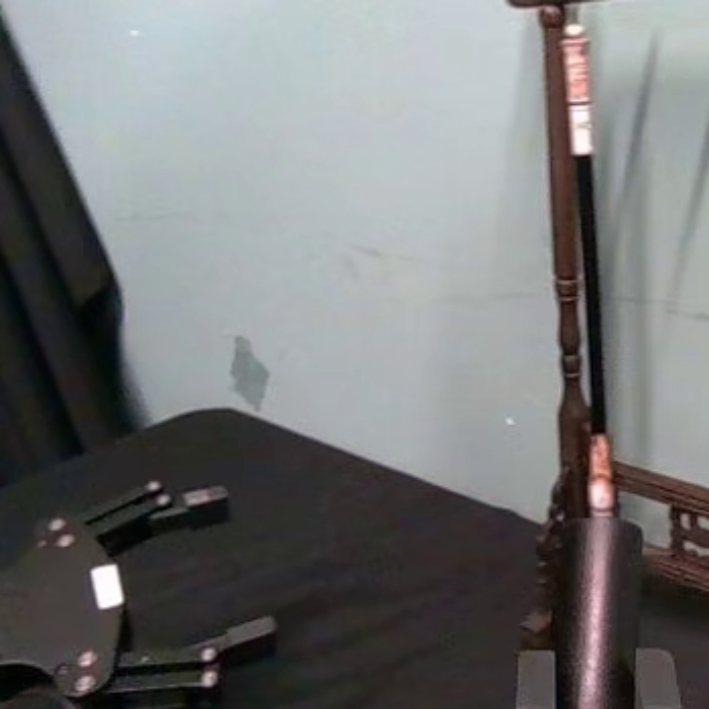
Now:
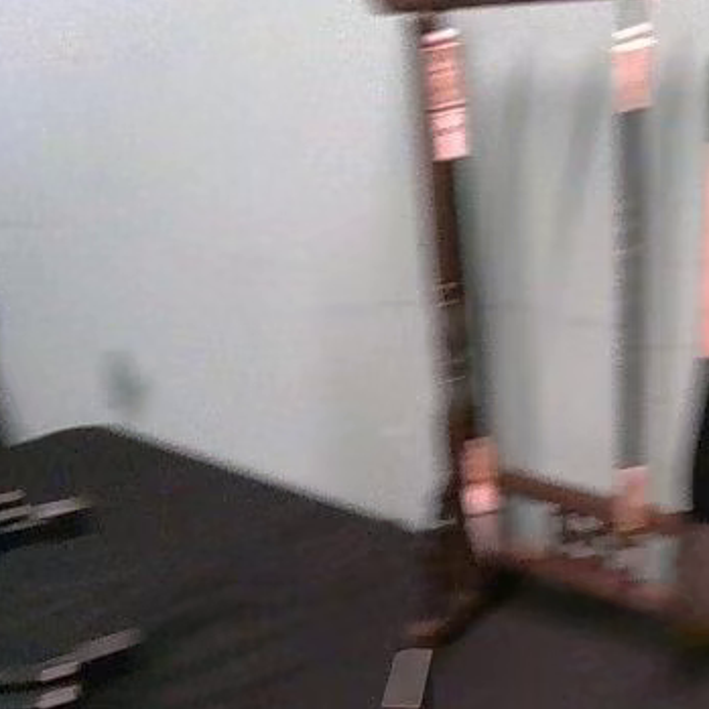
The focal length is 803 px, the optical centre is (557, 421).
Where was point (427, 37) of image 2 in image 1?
[565, 30]
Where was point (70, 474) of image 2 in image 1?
[200, 455]
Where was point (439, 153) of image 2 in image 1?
[575, 147]
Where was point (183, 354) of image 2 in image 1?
[305, 341]
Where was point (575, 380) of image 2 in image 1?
[698, 376]
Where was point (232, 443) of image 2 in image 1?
[350, 428]
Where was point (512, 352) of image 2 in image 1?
[633, 346]
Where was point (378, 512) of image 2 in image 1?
[492, 500]
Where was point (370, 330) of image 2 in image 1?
[488, 321]
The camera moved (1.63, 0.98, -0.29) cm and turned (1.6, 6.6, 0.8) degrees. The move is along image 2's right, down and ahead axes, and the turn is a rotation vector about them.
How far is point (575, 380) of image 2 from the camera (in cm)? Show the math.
Same point in image 1: (698, 376)
Lens distortion: small
With the camera's turn undone = (698, 376) rotated by (-1.6, -6.6, -0.8) degrees = (604, 398)
Disparity in x = 604 - 575 = 29 px
Pixels from centre = 604 - 557 = 47 px
Depth = (focal length * move right - pixels from centre * move ahead) / disparity = (803 * 1.63 - 47 * (-0.29)) / 29 = (1308.89 - (-13.63)) / 29 = 1322.52 / 29 = 45.6 cm
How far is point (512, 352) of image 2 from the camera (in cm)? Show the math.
Same point in image 1: (633, 346)
Lens distortion: small
With the camera's turn undone = (633, 346) rotated by (-1.6, -6.6, -0.8) degrees = (539, 368)
Disparity in x = 539 - 512 = 27 px
Pixels from centre = 539 - 557 = -18 px
Depth = (focal length * move right - pixels from centre * move ahead) / disparity = (803 * 1.63 - (-18) * (-0.29)) / 27 = (1308.89 - 5.22) / 27 = 1303.67 / 27 = 48.3 cm
